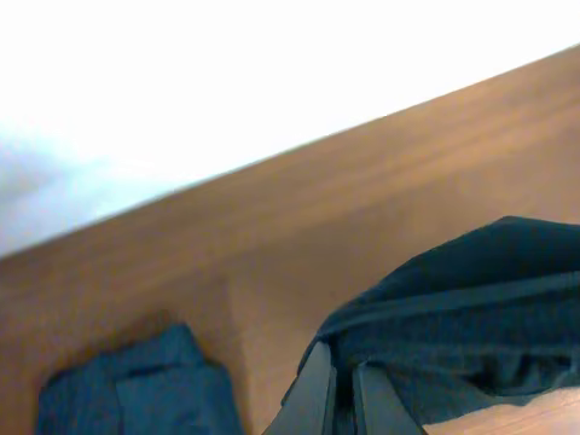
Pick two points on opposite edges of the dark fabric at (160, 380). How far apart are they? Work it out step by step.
True span ≈ 23.8 cm
Edges: (51, 380), (228, 380)
Span in pixels = 228 - 51 = 177 px
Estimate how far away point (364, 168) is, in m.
0.62
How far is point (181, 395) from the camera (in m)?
0.47
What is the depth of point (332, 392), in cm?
6.8
